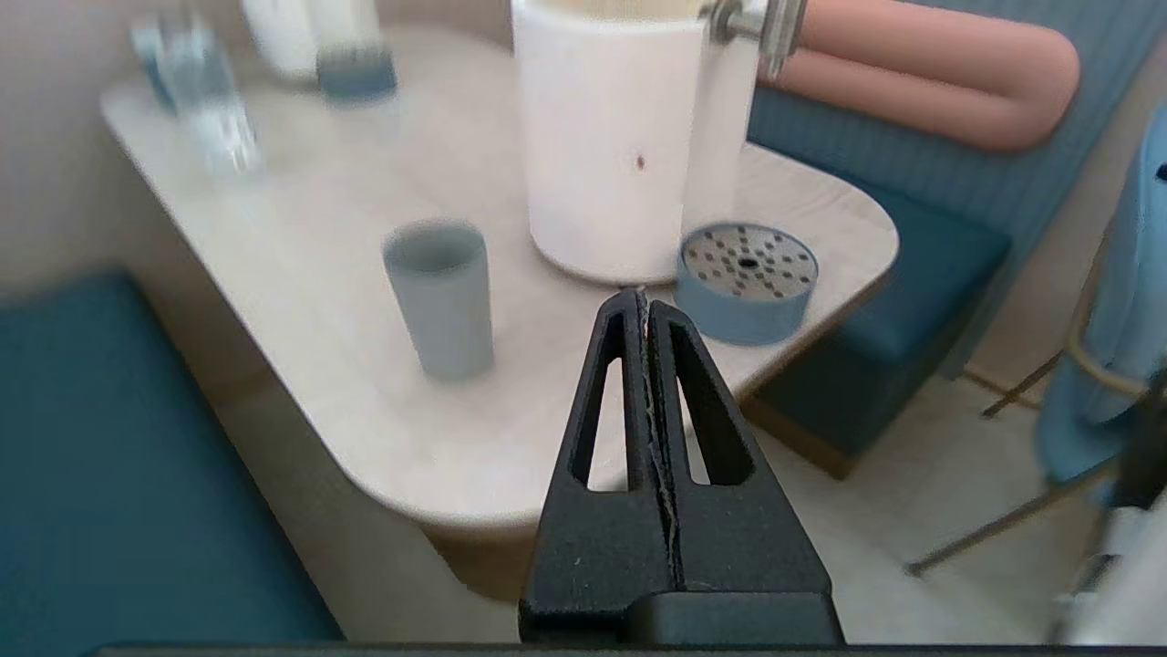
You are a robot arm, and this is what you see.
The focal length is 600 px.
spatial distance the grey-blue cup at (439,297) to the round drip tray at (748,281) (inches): 10.6
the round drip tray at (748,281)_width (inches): 4.6
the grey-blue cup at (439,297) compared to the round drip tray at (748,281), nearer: grey-blue cup
